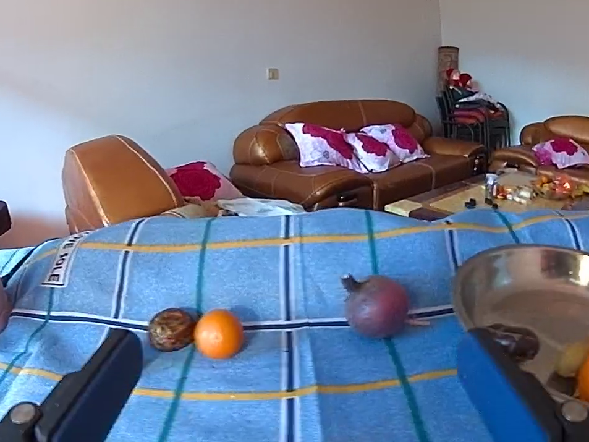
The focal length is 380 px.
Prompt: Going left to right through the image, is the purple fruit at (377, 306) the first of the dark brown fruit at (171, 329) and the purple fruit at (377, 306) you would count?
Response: no

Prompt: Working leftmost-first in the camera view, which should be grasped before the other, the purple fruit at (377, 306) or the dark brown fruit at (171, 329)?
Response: the dark brown fruit

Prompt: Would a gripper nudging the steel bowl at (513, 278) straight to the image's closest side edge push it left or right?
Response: right

